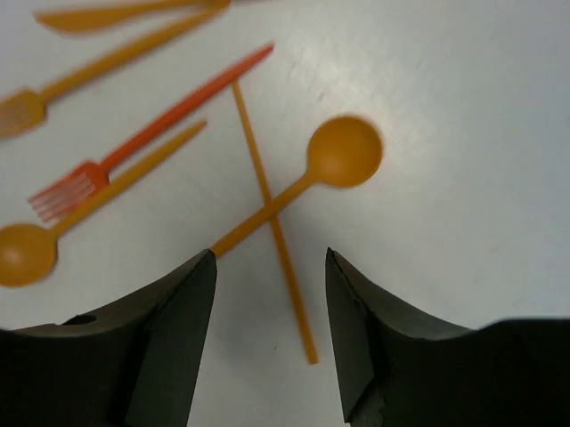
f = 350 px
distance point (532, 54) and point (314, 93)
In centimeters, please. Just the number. 12.3
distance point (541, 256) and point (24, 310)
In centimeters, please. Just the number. 35.4
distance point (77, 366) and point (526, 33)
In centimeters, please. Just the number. 25.1
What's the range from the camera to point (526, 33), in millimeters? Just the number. 192
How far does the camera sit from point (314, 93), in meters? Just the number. 0.207
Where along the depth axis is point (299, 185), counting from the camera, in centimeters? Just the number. 21.6
